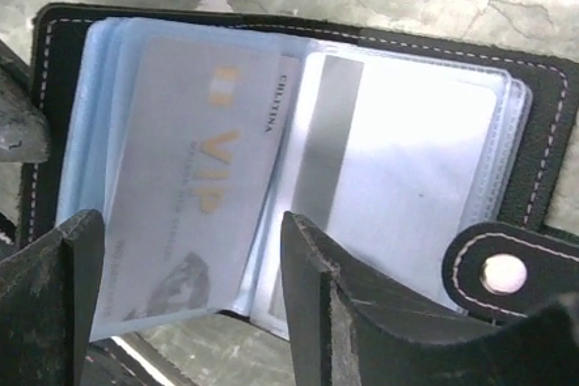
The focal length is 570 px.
1. The card holder at (563, 262): left or right of the hand? Tell me briefly.
right
2. What lateral correction lines the TCP up with the silvery VIP credit card at (212, 93)? Report lengths in mm. Tell me briefly.
5 mm to the right, more or less.
3. how far in front of the tool tip is the silvery VIP credit card at (212, 93), along the approach
Report lengths in mm. Tell me briefly.
28 mm.
